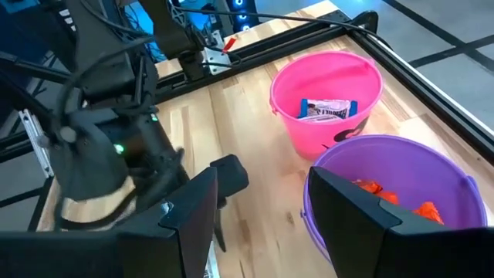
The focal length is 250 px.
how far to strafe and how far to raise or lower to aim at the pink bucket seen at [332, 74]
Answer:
Right: 5.0 in, then up: 0.4 in
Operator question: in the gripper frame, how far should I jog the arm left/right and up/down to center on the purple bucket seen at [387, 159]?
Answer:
Right: 5.9 in, then down: 2.6 in
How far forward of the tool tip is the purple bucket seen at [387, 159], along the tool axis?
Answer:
About 6.4 in
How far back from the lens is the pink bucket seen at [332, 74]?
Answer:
About 15.7 in
